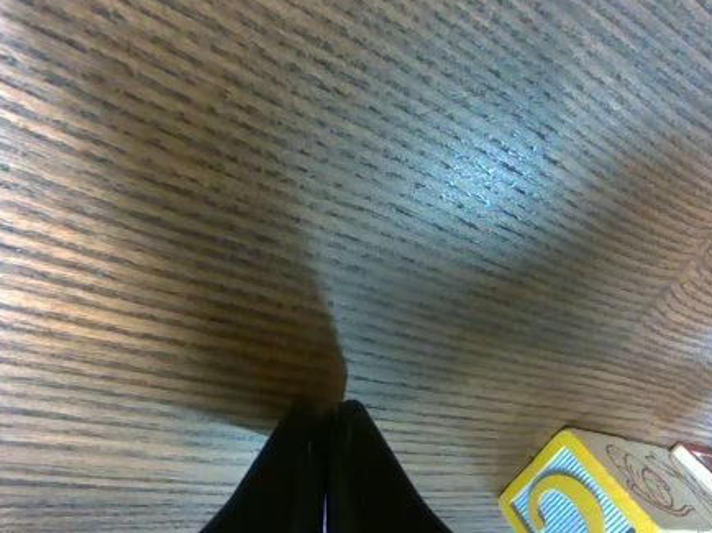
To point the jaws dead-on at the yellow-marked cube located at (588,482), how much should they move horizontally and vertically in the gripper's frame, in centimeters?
6.0 centimeters right, then 3.1 centimeters down.
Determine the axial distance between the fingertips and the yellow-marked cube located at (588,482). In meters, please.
0.014 meters.
